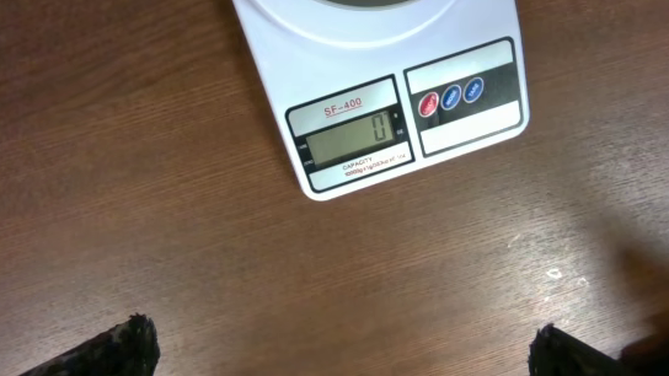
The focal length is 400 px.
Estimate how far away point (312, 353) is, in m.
0.302
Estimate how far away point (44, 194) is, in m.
0.254
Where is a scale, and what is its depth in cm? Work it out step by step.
Location: (325, 38)
Edge pixels: (267, 95), (517, 11)
Size in pixels = √((517 − 267)² + (95 − 11)²) = 264 px
Actual size ≈ 15.3 cm
Depth = focal length × actual size / size in pixels = 400 × 15.3 / 264 = 23.2 cm
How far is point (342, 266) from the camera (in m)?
0.286
